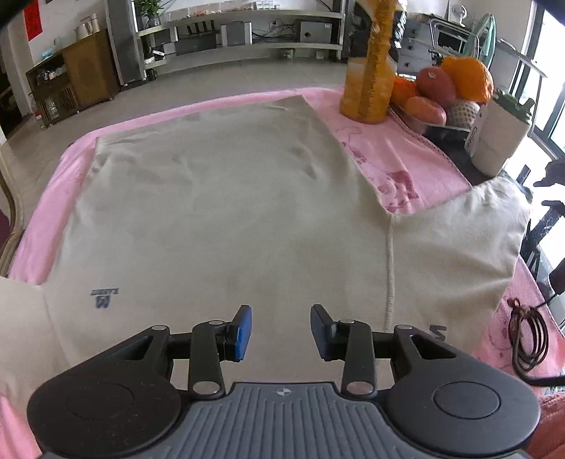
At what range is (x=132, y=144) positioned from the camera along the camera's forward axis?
1.160ft

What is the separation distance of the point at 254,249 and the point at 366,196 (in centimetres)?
13.7

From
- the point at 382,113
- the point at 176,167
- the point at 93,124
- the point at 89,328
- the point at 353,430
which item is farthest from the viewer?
the point at 93,124

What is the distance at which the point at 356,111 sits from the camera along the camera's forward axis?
385 mm

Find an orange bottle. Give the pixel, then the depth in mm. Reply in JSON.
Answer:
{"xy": [374, 81], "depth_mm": 333}

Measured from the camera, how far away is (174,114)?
406mm

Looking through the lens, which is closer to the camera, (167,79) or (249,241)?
(249,241)

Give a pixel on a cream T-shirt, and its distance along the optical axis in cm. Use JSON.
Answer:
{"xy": [230, 197], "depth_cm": 27.6}

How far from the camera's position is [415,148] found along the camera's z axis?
353 mm

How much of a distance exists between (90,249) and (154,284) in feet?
0.345

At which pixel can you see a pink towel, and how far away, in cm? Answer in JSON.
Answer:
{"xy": [395, 155], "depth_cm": 33.4}

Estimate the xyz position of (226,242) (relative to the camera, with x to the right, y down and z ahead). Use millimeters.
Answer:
(-54, -4, 241)

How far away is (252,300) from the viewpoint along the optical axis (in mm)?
207

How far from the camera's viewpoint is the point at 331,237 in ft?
0.801

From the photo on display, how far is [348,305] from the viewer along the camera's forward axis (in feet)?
0.671

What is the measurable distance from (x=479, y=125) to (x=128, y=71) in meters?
2.273

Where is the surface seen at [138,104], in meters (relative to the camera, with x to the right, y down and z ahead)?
(-0.983, -0.961, 1.376)

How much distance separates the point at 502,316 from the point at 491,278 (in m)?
0.044

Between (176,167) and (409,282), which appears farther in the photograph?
(176,167)

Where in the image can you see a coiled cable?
[528,339]

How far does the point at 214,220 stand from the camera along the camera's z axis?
0.257 m
